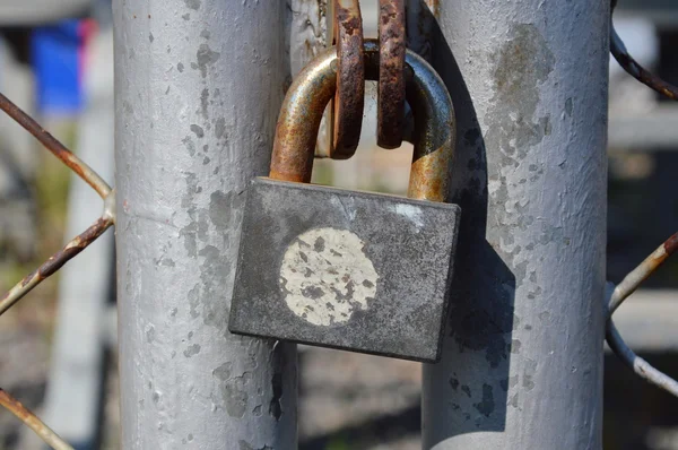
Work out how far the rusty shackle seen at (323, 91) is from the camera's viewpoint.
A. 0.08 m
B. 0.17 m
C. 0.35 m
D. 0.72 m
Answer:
C
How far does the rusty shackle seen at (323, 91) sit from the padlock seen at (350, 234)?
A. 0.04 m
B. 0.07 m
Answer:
A
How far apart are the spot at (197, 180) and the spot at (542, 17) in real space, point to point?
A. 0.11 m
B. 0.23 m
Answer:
A
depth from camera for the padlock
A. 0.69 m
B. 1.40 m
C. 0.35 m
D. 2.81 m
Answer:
C
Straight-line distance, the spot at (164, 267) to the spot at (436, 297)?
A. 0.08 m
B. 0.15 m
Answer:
A
